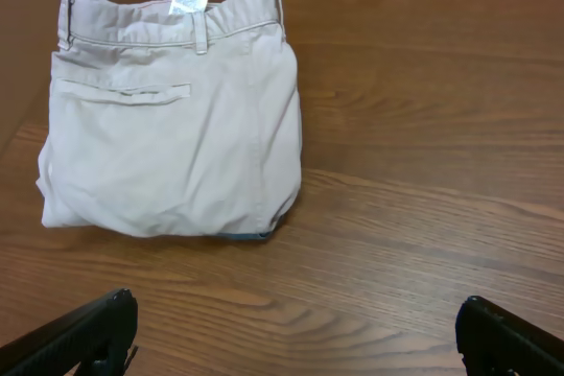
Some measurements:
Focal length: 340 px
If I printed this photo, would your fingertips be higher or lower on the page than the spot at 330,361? higher
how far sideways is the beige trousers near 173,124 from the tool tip 122 millimeters to the left
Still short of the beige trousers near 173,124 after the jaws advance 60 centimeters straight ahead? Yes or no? no
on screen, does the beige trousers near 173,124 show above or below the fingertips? above
